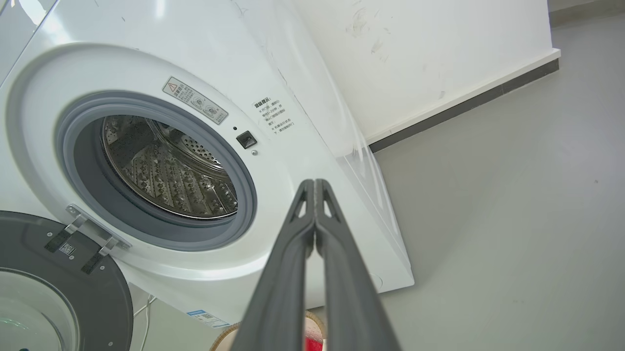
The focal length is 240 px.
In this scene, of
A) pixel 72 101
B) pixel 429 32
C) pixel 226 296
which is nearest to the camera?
pixel 72 101

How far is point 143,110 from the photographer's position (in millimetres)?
323

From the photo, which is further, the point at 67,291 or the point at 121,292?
the point at 121,292

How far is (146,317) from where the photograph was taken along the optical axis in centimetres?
102.8

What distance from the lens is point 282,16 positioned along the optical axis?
1.413 feet

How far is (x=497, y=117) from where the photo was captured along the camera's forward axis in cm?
77.0

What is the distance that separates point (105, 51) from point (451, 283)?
707mm

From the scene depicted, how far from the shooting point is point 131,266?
53.8 cm

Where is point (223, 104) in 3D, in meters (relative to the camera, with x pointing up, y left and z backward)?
(0.090, 0.114, -0.315)

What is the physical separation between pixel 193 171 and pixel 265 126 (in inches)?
24.31

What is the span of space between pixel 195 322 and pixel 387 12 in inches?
47.72

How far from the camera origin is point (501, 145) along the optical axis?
0.691 m

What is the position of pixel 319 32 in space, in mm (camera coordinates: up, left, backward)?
(446, -26, -763)

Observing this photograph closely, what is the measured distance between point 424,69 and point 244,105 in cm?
73.6

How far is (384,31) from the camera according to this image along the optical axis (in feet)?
2.455

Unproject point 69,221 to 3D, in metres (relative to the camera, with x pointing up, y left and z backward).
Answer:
(-0.100, 0.492, -0.469)

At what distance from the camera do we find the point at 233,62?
0.266 m

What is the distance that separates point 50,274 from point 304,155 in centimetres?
51.2

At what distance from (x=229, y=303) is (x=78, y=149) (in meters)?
0.473

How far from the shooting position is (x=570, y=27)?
34.60 inches

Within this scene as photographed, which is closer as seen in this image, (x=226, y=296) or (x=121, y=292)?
(x=121, y=292)

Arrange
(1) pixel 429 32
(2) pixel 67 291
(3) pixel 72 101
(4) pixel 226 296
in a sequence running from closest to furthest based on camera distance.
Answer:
(3) pixel 72 101
(2) pixel 67 291
(4) pixel 226 296
(1) pixel 429 32

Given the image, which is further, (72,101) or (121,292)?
(121,292)
